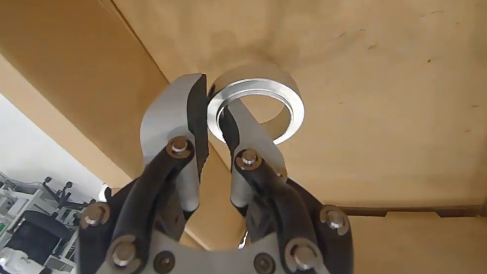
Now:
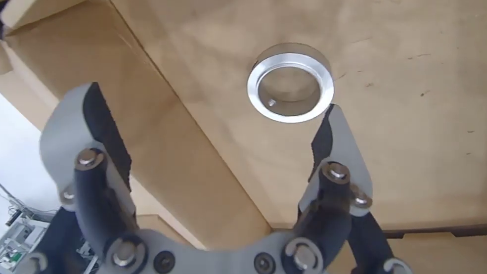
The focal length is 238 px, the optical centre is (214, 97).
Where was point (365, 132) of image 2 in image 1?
[359, 103]
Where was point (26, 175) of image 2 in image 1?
[7, 147]
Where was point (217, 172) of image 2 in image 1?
hidden
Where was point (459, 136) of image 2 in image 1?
[461, 111]
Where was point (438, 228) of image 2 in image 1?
[423, 207]
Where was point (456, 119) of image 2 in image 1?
[461, 92]
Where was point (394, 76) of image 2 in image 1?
[400, 38]
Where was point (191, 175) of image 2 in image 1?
hidden
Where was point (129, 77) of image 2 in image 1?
[91, 31]
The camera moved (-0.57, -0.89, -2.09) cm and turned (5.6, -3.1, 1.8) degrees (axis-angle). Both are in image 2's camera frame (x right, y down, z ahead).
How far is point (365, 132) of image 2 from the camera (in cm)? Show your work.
Match in image 1: (359, 103)
Lens distortion: small
Corrected for the turn = (359, 103) rotated by (-5.6, 3.1, -1.8) degrees = (379, 122)
Shift in x = 379 - 365 = 14 px
Pixels from centre = 379 - 214 = 165 px
Depth = (focal length · move right - pixels from centre · move ahead) / shift = (238 · (-0.57) - 165 · (-2.09)) / 14 = (-135.66 - (-344.85)) / 14 = 209.19 / 14 = 14.9 cm
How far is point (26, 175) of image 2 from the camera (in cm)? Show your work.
Match in image 1: (7, 147)
Lens distortion: too large to triangulate
Depth by eye ≈ 246.7 cm
